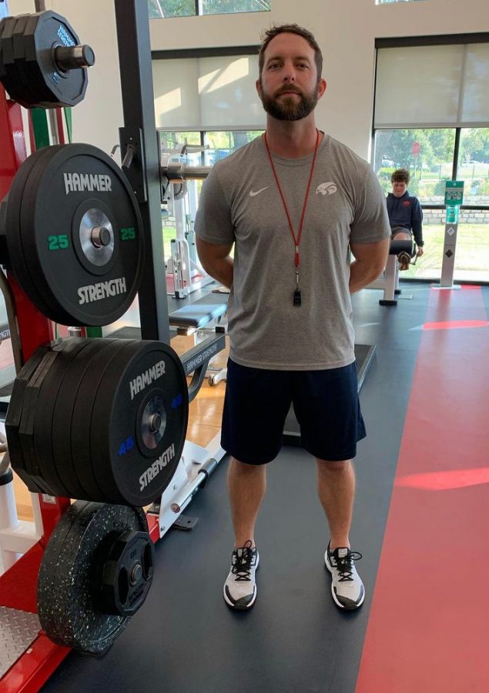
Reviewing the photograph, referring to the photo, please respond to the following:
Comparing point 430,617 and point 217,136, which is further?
point 217,136

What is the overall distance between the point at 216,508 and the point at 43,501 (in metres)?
0.93

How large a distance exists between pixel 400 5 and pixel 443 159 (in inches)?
67.8

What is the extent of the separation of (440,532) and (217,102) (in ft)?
20.1

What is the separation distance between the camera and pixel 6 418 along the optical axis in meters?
1.16

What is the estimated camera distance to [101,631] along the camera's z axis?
1.38 m

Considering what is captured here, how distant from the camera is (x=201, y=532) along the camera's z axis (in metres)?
2.13

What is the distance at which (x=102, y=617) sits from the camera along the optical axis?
4.55 ft

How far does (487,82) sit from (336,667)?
6.41 metres

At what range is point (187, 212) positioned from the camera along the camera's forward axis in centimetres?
607

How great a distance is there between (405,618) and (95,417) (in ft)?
3.92

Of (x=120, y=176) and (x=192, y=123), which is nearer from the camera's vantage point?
(x=120, y=176)

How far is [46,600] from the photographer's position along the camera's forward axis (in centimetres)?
126

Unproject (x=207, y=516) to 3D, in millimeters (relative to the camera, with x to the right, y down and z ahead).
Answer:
(-149, 684, 2236)

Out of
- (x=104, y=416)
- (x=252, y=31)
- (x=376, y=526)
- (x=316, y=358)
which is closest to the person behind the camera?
(x=104, y=416)

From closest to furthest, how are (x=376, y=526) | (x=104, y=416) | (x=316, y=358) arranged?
(x=104, y=416)
(x=316, y=358)
(x=376, y=526)

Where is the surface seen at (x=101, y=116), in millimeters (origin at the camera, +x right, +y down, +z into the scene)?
(-1820, -2921, 7059)

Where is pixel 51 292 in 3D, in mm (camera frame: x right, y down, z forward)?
(-377, -105, 1087)

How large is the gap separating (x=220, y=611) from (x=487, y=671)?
77cm

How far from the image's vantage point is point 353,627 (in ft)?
5.45

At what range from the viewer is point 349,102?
639 centimetres

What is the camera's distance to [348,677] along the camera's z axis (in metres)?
1.50

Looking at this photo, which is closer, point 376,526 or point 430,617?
point 430,617
